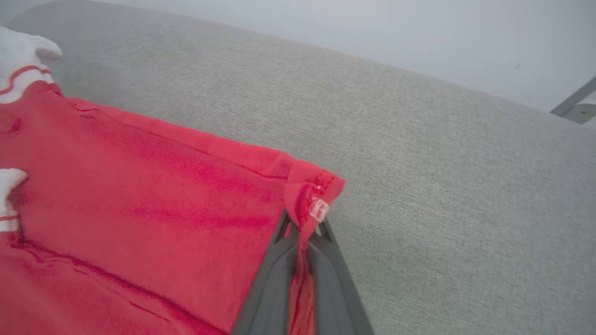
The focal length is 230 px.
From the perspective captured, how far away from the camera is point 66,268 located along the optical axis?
16.4cm

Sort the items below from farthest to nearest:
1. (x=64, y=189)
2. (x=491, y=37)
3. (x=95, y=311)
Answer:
(x=491, y=37) → (x=64, y=189) → (x=95, y=311)

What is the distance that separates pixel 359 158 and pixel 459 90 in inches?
6.66

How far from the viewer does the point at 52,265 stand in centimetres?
16.4

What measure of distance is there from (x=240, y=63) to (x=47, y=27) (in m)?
0.387

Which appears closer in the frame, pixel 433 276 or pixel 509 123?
pixel 433 276

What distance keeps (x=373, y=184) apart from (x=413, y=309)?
0.322ft

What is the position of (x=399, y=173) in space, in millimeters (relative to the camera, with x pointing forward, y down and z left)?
(210, 6, -94)

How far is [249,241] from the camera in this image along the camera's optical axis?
0.547 ft

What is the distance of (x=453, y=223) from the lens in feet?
0.622

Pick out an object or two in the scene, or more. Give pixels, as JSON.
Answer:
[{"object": "small white label", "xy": [319, 209]}]

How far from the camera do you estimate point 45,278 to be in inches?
6.23

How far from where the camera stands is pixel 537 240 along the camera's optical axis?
184 mm

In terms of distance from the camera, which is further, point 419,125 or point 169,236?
point 419,125

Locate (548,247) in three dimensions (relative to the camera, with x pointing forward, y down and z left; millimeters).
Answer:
(182, 68, -211)

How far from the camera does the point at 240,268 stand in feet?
0.528

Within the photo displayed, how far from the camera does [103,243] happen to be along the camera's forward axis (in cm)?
17.3

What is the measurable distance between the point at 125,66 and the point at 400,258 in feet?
1.243
